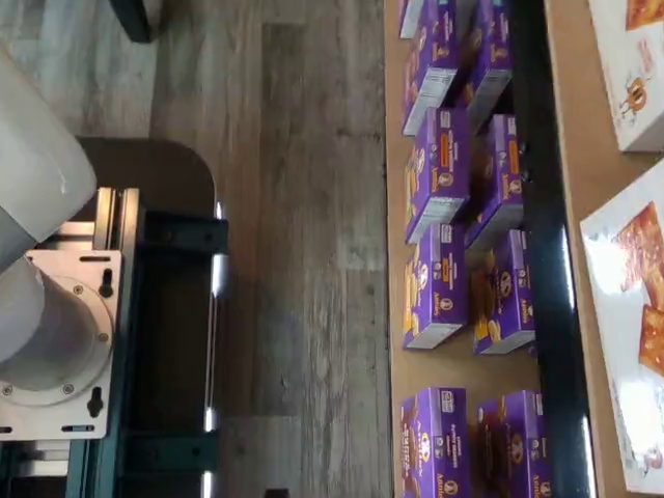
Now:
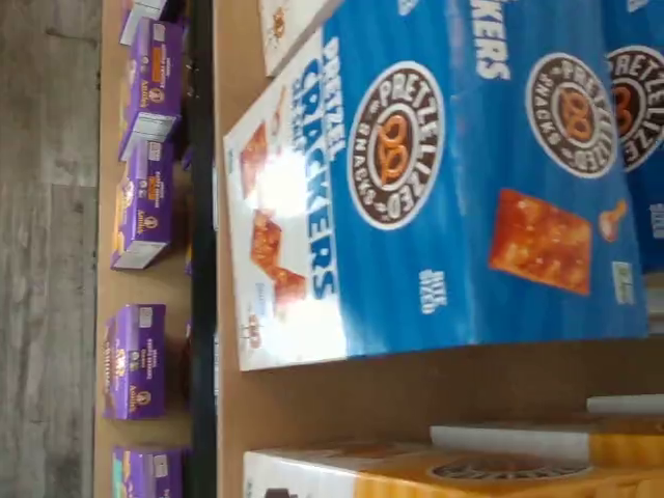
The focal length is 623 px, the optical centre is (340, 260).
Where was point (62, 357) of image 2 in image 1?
[360, 435]
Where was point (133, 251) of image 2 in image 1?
[427, 332]
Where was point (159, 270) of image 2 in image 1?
[447, 349]
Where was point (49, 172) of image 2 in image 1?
[344, 258]
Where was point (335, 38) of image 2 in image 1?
out of view
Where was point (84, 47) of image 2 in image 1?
[369, 141]
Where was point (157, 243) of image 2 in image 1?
[452, 325]
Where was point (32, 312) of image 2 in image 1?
[333, 390]
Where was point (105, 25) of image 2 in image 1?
[388, 119]
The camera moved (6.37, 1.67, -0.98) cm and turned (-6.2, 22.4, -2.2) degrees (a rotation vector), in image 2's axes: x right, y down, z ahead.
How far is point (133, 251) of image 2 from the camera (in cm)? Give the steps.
Match in image 1: (427, 332)
Lens distortion: small
With the camera's turn undone = (427, 332) rotated by (6.2, -22.4, 2.2) degrees = (178, 263)
Parallax in x = 178 - 133 = 45 px
Pixels from centre = 178 - 340 = -162 px
Depth = (focal length * move right - pixels from centre * move ahead) / parallax = (623 * 6.37 - (-162) * (-0.98)) / 45 = (3968.51 - 158.76) / 45 = 3809.75 / 45 = 84.7 cm
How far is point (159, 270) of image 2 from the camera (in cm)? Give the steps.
Match in image 1: (447, 349)
Lens distortion: small
With the camera's turn undone = (447, 349) rotated by (6.2, -22.4, 2.2) degrees = (198, 280)
Parallax in x = 198 - 159 = 39 px
Pixels from centre = 198 - 340 = -142 px
Depth = (focal length * move right - pixels from centre * move ahead) / parallax = (623 * 6.37 - (-142) * (-0.98)) / 39 = (3968.51 - 139.16) / 39 = 3829.35 / 39 = 98.2 cm
